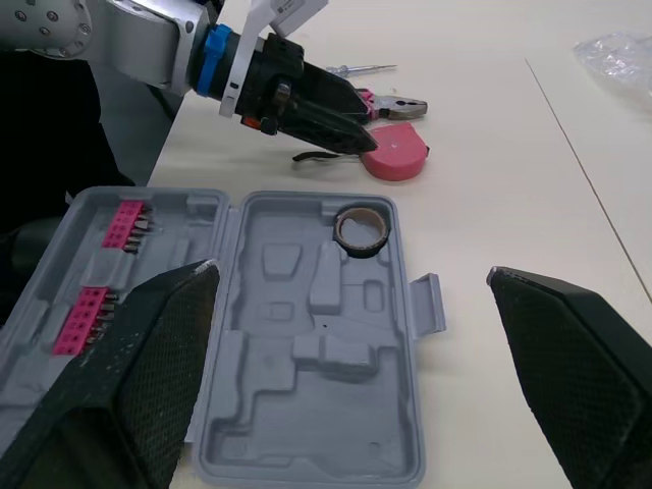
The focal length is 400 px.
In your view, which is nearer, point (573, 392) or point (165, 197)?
point (573, 392)

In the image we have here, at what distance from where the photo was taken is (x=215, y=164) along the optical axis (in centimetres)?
35.4

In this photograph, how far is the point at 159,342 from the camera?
67 millimetres

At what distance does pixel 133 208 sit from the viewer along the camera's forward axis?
30.4cm

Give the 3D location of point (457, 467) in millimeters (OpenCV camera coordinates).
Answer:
(73, 121, 217)

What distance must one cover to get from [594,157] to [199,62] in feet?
1.19

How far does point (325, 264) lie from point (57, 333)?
0.17 m

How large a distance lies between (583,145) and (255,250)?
0.34m

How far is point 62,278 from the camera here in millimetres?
274

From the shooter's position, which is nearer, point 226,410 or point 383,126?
point 226,410

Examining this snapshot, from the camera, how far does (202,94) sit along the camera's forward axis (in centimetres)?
28.8

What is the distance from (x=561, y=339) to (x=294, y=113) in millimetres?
248

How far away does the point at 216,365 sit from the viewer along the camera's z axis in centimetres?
23.5

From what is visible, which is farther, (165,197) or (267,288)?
(165,197)

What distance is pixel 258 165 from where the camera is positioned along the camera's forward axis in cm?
35.4

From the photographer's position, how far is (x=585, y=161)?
0.37 metres

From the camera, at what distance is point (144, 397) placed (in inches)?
2.43

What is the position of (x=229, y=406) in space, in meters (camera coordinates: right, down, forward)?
(-0.054, 0.089, 0.220)

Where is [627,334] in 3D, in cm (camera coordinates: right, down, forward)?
(4.9, 1.4, 6.4)

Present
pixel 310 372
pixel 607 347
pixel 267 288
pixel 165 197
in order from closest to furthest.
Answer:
pixel 607 347 < pixel 310 372 < pixel 267 288 < pixel 165 197

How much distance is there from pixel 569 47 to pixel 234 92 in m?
0.46

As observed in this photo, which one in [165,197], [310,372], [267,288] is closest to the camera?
[310,372]

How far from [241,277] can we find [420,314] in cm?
12.2
